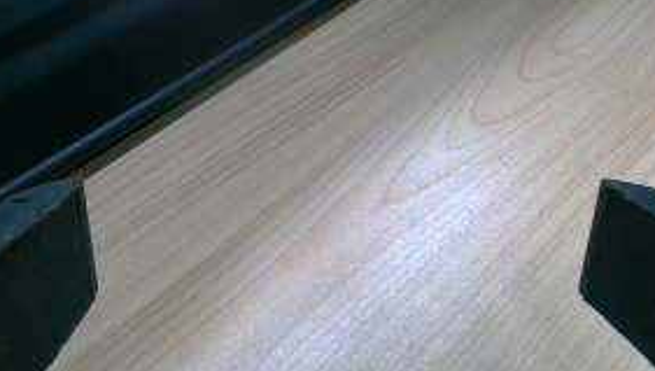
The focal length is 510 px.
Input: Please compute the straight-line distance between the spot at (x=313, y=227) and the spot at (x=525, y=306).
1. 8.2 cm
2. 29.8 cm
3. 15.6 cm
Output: 1.
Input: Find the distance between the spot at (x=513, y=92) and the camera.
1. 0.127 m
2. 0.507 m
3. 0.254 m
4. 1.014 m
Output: 3.
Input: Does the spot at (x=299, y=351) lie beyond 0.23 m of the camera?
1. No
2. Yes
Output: 1.
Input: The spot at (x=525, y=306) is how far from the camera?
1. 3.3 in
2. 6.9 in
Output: 2.
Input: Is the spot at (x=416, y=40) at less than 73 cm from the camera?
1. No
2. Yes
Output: 2.
